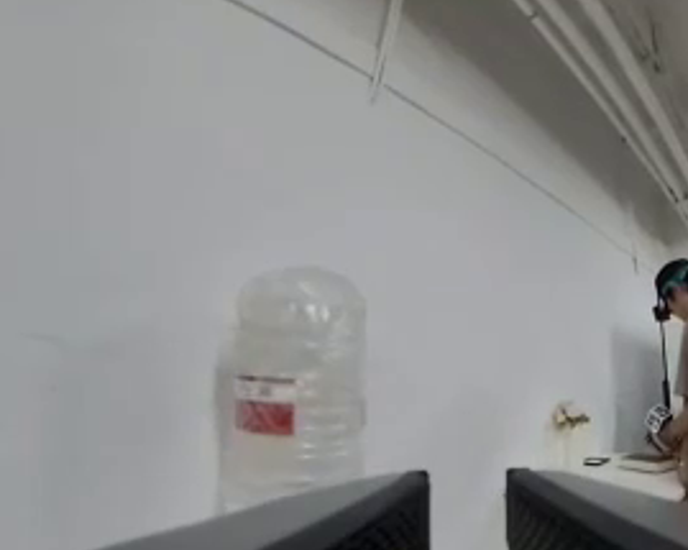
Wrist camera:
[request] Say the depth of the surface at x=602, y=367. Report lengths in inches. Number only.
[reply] 69.3
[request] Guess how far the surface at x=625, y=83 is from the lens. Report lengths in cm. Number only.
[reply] 159.5
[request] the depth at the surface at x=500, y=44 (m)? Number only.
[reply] 1.834
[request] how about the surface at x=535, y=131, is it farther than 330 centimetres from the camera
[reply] No
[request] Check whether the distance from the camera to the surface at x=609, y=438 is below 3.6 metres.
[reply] Yes
